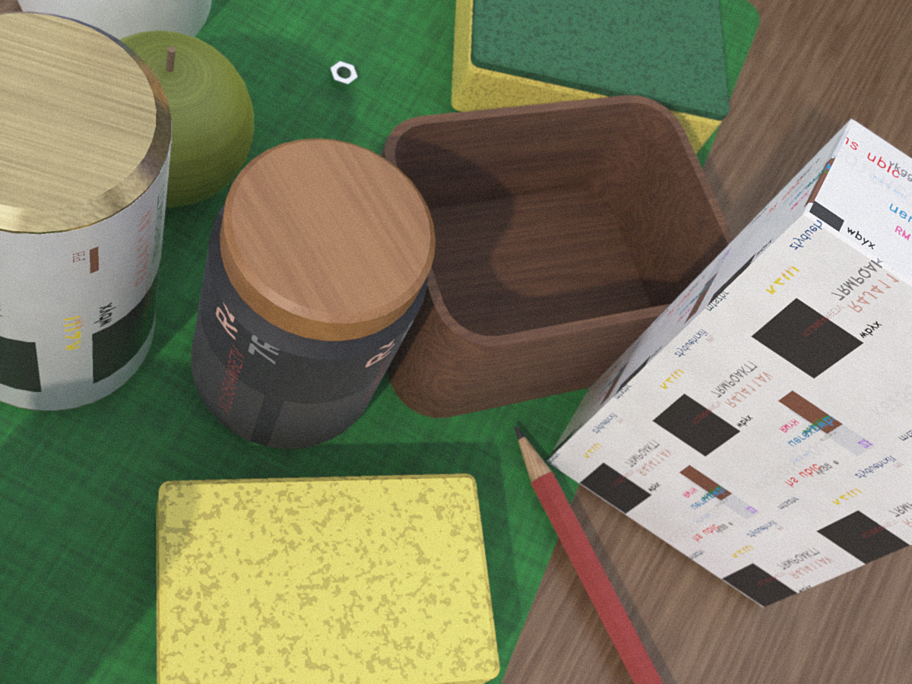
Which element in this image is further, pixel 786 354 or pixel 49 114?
pixel 786 354

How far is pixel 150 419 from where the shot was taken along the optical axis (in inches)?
14.67

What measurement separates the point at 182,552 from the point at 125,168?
11.7 cm

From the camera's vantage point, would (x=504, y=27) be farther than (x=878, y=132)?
No

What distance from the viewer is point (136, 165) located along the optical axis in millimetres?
273

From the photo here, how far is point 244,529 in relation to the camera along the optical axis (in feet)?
1.09

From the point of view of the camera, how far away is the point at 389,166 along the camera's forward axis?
12.66 inches

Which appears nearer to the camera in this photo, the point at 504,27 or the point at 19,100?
the point at 19,100

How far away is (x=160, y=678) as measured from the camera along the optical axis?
311 millimetres

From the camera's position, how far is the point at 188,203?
1.281 feet

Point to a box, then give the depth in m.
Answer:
[774,388], 0.309 m

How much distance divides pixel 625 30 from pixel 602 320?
15.9 centimetres

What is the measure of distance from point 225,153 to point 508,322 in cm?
12.3

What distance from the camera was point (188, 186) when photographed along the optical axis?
1.240 ft

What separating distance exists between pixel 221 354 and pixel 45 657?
105 millimetres

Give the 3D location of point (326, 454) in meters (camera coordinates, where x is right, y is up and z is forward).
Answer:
(-0.045, -0.039, 0.384)

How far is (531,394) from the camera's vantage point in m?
0.41

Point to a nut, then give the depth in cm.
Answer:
(343, 71), 45.5 cm

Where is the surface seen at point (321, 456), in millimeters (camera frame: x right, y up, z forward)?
(-46, -39, 384)
